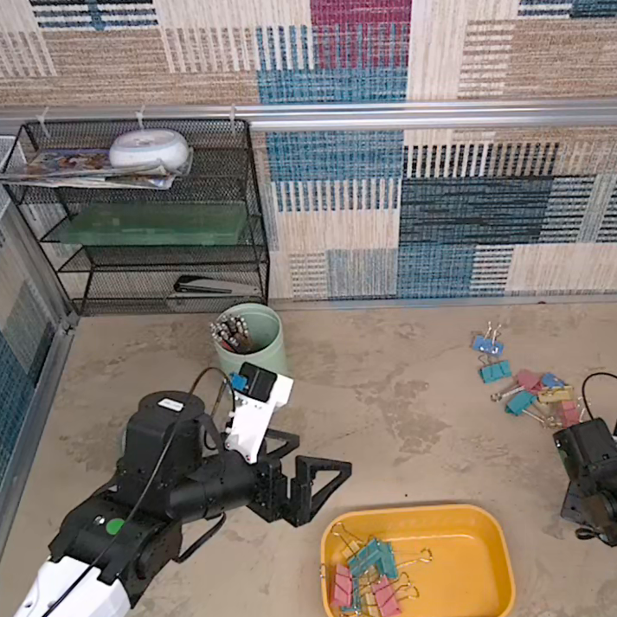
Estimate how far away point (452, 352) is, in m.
1.156
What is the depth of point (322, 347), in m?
1.166
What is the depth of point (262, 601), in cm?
88.7
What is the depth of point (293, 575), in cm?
90.3
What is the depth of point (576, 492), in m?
0.855
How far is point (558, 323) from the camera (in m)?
1.205
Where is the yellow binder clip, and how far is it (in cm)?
(372, 616), 84.7 cm
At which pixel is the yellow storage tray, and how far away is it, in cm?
(467, 583), 89.1 cm
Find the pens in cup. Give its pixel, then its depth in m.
(231, 331), 0.954 m
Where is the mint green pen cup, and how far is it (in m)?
(266, 350), 0.963 m
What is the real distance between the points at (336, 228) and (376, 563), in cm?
57.4
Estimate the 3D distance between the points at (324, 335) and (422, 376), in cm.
19.7
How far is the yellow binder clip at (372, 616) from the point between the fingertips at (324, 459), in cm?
25.9
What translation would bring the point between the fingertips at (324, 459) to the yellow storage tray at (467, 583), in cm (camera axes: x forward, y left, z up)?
16.7, -18.7, -19.3
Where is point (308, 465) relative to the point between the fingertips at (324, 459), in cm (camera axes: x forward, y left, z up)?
-10.1, 1.0, 0.8
